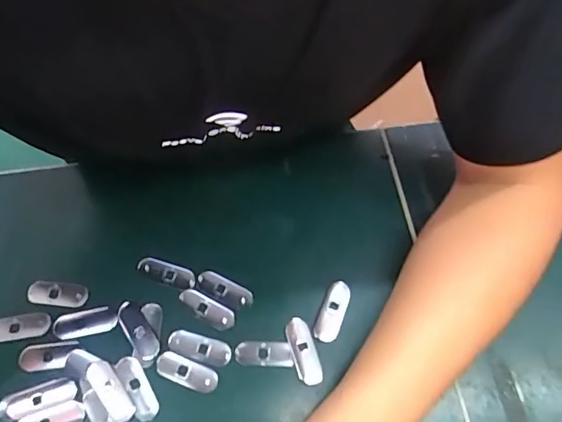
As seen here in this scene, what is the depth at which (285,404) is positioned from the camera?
35.7cm

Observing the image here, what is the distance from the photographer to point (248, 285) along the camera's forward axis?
1.302 ft

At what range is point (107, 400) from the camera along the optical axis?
353 mm

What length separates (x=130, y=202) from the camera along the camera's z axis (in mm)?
443

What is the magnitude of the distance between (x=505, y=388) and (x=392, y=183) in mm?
193

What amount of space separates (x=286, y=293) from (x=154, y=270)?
4.58 inches

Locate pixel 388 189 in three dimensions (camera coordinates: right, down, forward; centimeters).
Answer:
(10.0, -1.9, 44.2)

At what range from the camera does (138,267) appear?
0.403 m

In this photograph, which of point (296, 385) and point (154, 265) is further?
point (154, 265)

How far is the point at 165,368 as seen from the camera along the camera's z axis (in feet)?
1.201

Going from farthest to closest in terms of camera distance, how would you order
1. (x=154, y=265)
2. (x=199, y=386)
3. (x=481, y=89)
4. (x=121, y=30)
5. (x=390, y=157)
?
(x=390, y=157)
(x=154, y=265)
(x=199, y=386)
(x=481, y=89)
(x=121, y=30)

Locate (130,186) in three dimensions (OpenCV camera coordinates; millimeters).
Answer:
(-147, -24, 453)

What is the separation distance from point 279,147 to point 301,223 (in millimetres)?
80

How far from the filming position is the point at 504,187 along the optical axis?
1.160ft

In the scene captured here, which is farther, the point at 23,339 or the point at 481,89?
the point at 23,339

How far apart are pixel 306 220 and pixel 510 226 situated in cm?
16.6

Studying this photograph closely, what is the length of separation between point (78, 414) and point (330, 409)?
0.191 metres

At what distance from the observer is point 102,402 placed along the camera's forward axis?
0.352 m

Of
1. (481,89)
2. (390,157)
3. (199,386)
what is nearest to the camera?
(481,89)

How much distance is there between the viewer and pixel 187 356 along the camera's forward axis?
0.371 meters

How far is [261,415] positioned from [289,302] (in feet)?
0.296

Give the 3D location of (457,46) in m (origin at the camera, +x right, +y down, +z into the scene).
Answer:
(0.111, -0.103, 0.303)
